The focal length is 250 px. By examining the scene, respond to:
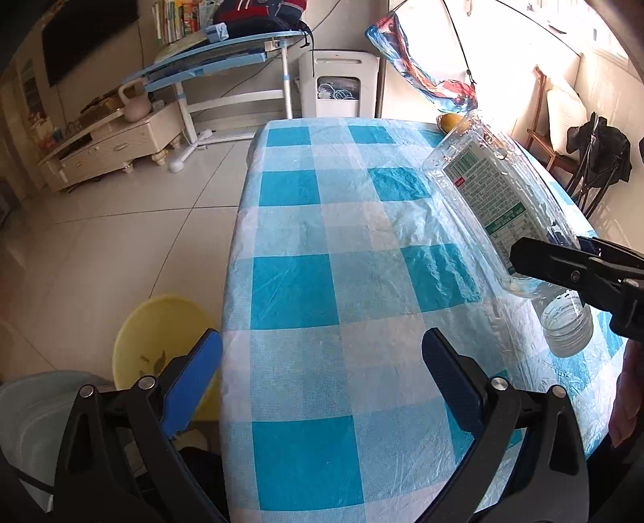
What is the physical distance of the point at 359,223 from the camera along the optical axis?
0.660 feet

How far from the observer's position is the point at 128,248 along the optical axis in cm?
75.8

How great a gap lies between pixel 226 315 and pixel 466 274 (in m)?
0.18

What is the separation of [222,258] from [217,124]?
108.9cm

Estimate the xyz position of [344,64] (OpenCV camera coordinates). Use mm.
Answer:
(104, -861, 828)

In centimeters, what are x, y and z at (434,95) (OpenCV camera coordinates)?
(51.4, -74.6, 84.5)

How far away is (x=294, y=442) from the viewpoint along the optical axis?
105mm

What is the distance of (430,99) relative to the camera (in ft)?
2.85

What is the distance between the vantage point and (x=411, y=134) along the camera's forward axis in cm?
31.0

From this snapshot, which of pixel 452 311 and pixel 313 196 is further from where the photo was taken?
pixel 313 196

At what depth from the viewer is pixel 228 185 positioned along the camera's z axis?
0.94 m

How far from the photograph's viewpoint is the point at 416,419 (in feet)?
0.36

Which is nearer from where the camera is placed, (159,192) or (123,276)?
(123,276)

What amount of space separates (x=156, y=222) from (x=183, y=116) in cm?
67.3

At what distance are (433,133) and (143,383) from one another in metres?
0.42

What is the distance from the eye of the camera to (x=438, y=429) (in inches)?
4.17

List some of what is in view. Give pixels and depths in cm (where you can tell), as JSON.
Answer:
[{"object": "grey bin", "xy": [36, 419]}, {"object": "desk", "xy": [226, 60], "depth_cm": 63.7}, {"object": "yellow basin", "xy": [157, 338], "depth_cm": 38.5}]

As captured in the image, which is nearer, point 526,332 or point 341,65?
point 526,332
